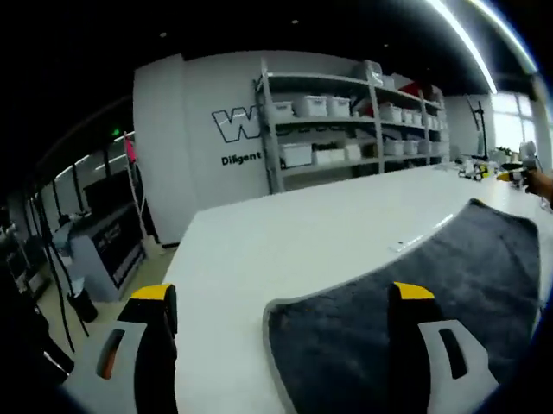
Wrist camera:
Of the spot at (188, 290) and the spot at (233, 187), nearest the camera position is the spot at (188, 290).
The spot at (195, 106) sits 1.99 metres from the camera.
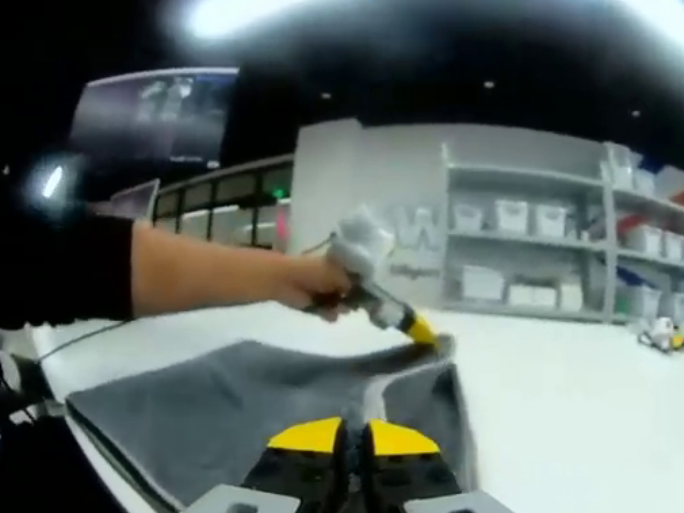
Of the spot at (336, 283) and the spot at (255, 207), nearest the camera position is the spot at (336, 283).
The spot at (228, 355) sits 0.41 metres from the camera.
